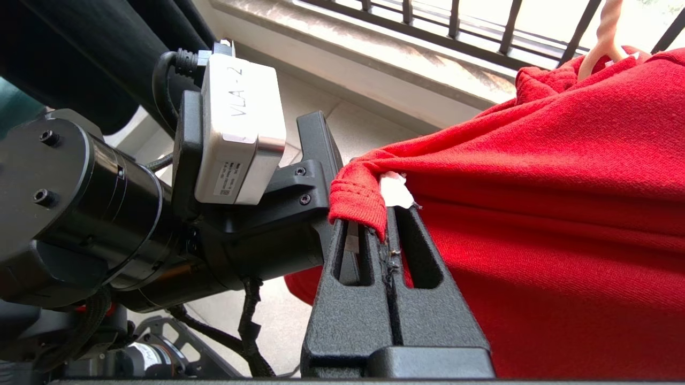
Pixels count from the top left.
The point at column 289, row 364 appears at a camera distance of 37.5 in.
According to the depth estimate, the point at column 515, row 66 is 32.6 in from the camera.
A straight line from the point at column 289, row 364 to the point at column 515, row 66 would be 38.6 in long.
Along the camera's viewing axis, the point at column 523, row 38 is 32.2 in out.
